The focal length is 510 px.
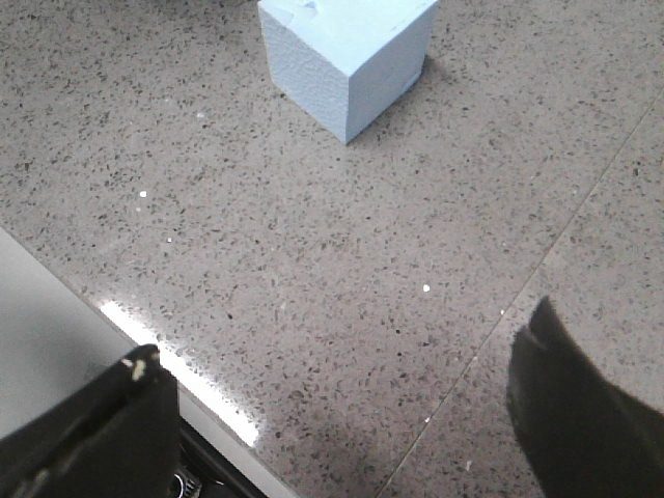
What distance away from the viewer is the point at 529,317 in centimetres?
24.6

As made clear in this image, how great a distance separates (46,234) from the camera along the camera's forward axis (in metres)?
0.26

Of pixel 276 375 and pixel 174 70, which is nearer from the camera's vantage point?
pixel 276 375

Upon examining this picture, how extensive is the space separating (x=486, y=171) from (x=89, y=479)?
0.784ft

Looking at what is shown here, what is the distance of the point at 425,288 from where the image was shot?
0.25 meters

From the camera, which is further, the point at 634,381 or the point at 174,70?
the point at 174,70

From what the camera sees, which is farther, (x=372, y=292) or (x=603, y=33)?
(x=603, y=33)

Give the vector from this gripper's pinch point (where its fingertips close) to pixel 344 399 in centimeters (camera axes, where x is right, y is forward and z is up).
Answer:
(0.4, 11.7, -4.2)

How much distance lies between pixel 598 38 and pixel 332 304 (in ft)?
0.74

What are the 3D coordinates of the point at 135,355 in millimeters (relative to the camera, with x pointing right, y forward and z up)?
(-39, 105, -24)

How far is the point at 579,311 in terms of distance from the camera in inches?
9.76

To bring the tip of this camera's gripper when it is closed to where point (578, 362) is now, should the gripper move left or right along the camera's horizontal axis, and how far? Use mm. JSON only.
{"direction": "right", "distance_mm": 44}

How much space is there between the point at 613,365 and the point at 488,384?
0.195ft

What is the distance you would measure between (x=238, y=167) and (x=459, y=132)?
12.2 cm

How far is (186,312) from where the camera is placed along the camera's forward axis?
0.25 meters

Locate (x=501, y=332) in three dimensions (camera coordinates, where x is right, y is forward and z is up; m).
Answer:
(0.082, 0.244, -0.045)

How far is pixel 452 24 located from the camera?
30.8 centimetres

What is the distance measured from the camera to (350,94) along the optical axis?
0.24 m

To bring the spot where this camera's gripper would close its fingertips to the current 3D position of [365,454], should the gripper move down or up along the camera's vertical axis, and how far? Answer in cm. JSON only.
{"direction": "down", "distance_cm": 6.4}

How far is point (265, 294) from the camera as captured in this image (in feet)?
0.82

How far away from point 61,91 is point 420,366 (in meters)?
0.25

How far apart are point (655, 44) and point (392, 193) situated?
186 millimetres

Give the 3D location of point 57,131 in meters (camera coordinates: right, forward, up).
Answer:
(-0.148, 0.282, 0.058)

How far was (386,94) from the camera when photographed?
271 millimetres

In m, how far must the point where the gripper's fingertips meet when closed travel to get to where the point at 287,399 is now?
0.13
